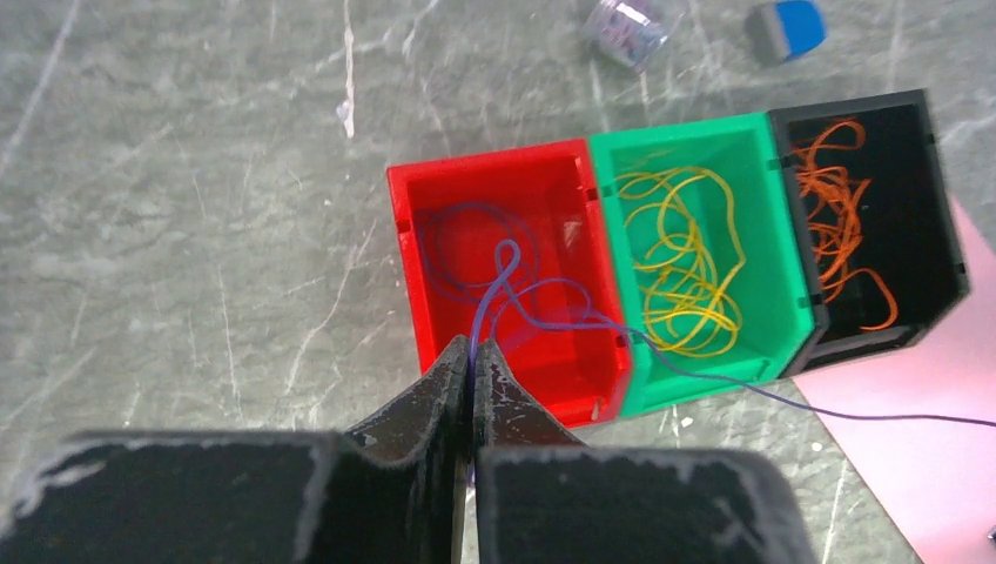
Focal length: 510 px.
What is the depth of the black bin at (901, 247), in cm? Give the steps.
Real size ≈ 18.4 cm
Opposite edges: (855, 100), (889, 349)
Apparent size = √((889 − 855)² + (349 − 100)²) = 251 px
Distance = focal length × real size ÷ apparent size = 510 × 18.4 ÷ 251 = 37.4 cm
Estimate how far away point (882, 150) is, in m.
0.362
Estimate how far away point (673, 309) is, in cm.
37.1
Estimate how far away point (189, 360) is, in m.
0.336
